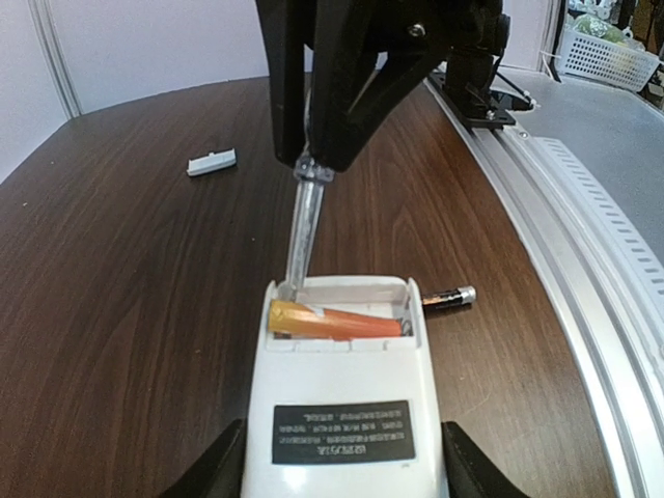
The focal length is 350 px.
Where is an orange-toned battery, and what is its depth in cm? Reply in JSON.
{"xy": [294, 319], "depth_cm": 10.9}
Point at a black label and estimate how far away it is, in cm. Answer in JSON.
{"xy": [367, 431], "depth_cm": 8.3}
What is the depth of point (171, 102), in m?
0.497
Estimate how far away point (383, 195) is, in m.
0.274
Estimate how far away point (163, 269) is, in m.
0.228
